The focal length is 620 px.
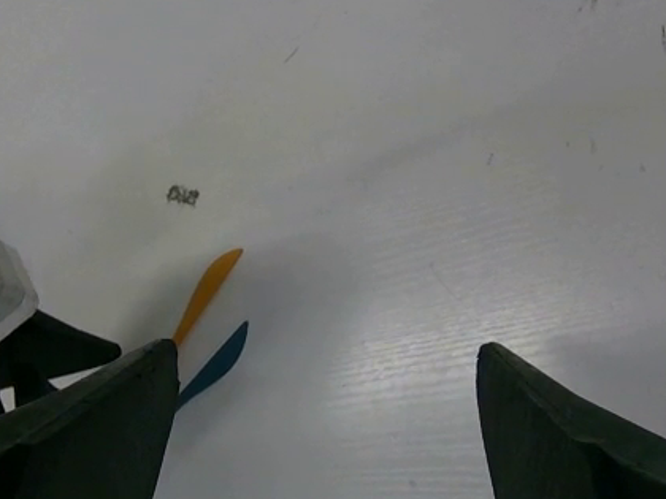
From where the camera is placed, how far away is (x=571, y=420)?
0.09m

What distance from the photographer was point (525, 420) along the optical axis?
106mm

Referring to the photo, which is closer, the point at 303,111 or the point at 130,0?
the point at 303,111

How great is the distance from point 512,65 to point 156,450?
0.24 m

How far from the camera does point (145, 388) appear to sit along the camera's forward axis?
12.6 centimetres

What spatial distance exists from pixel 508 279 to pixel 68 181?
348mm

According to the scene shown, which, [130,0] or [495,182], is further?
[130,0]

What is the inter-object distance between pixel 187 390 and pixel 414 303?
0.16 meters

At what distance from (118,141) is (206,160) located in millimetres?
92

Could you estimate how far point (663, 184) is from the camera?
25.2 cm

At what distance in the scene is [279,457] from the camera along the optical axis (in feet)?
1.12

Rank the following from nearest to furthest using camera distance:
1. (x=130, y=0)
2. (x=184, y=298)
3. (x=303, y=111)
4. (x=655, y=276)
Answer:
1. (x=655, y=276)
2. (x=303, y=111)
3. (x=184, y=298)
4. (x=130, y=0)

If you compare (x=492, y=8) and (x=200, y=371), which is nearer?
(x=492, y=8)

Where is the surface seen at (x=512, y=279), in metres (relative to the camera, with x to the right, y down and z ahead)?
(0.082, 0.014, 0.282)

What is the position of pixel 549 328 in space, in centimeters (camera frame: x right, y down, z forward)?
(9.5, 3.5, 27.0)

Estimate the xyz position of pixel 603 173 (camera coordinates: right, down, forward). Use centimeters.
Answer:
(11.6, -3.3, 26.6)

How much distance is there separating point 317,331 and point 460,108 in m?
0.14

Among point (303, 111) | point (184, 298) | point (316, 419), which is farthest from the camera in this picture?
point (184, 298)

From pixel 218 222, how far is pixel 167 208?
0.157 ft

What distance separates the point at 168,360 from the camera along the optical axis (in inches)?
5.71

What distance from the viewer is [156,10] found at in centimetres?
44.3

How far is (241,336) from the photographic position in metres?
0.37

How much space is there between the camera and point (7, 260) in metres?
0.26
